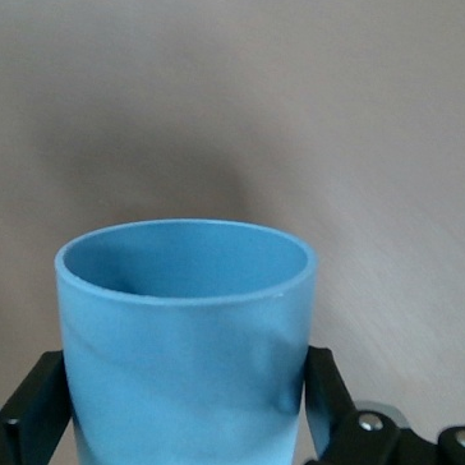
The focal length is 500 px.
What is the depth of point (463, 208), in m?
0.234
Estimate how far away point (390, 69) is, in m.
0.239
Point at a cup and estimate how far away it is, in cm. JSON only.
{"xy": [184, 313], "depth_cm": 12.1}
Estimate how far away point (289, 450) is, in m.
0.149
